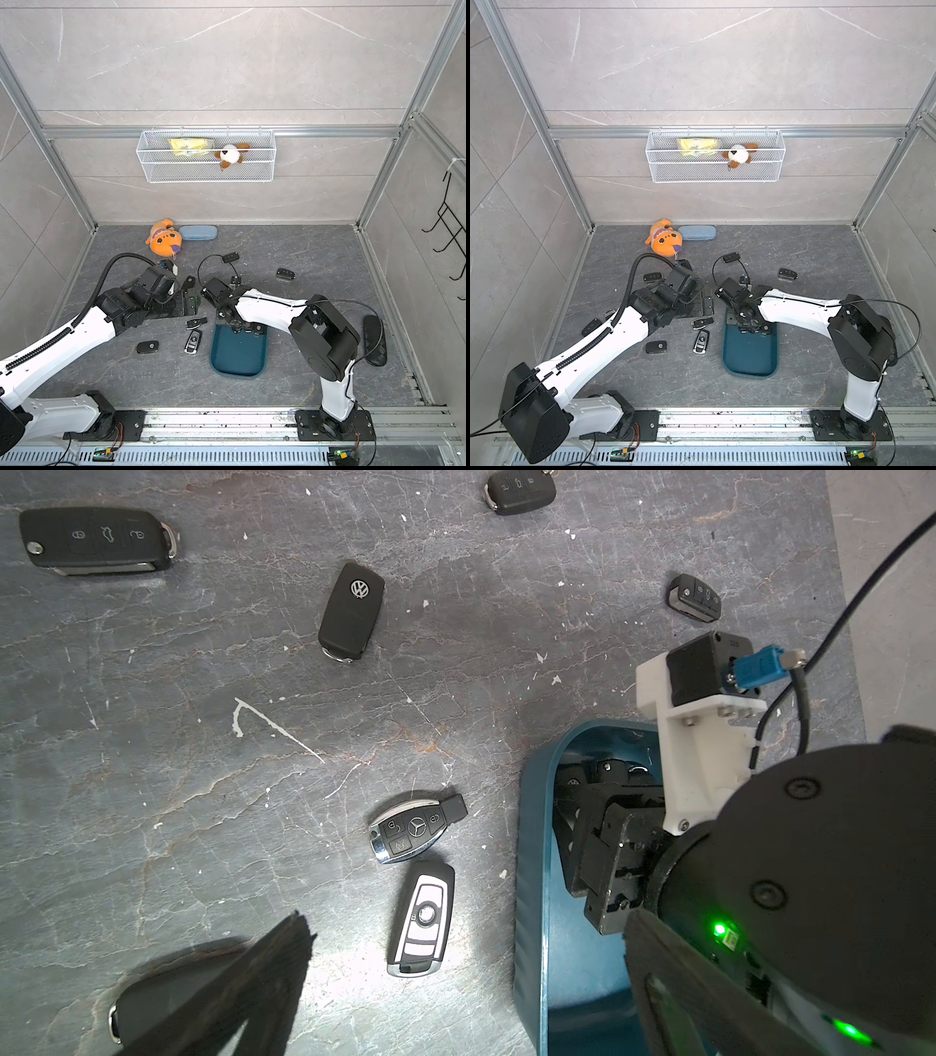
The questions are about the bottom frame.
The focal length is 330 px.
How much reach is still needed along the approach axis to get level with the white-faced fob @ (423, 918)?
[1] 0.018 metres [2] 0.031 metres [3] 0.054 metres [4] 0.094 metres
[4]
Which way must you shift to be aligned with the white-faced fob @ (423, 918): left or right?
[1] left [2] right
[1]
